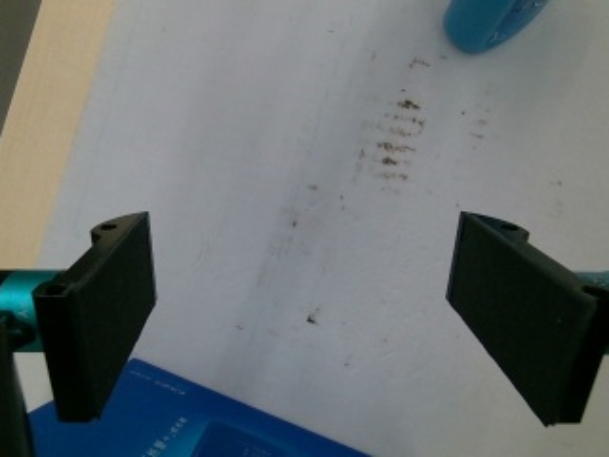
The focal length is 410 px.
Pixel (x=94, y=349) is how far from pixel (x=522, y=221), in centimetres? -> About 31.3 centimetres.
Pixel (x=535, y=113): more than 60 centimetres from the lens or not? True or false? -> False.
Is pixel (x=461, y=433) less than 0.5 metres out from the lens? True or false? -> True.
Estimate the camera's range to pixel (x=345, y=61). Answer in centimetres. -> About 32.8 centimetres.
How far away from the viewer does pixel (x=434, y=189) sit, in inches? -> About 12.6 inches.
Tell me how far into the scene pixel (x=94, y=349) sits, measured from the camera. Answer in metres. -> About 0.072 metres.
